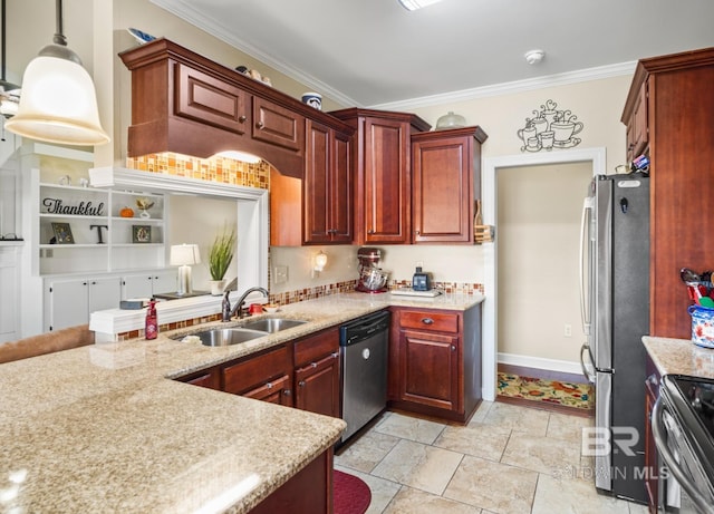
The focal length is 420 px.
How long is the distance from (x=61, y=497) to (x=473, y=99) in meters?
3.89

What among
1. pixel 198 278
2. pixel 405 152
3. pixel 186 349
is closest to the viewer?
pixel 186 349

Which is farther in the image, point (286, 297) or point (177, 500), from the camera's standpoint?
point (286, 297)

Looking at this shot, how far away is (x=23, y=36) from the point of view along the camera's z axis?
2.62 metres

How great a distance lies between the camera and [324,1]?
239 centimetres

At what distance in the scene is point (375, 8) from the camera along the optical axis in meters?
2.44

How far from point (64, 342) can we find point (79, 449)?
4.70 feet

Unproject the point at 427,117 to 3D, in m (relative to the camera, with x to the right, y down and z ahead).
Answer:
(0.67, -1.32, 4.02)

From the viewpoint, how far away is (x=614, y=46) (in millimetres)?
2912

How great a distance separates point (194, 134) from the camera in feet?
6.98

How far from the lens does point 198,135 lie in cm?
214

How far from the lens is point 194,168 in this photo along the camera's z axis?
2.52 m

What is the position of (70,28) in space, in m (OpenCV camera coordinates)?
(-1.60, -1.28, 2.36)

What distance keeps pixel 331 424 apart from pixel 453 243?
2615 mm

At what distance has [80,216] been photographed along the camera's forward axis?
11.4 feet

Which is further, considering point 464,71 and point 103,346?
point 464,71

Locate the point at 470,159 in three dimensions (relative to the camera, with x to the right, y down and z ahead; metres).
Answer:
(0.93, -0.80, 3.48)

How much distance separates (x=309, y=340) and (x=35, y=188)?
2706 millimetres

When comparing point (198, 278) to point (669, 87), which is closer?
point (669, 87)

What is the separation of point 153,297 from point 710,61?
11.5ft

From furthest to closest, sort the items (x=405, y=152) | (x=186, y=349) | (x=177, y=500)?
1. (x=405, y=152)
2. (x=186, y=349)
3. (x=177, y=500)

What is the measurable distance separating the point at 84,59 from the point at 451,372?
3.08 metres

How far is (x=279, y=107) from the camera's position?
2670 millimetres
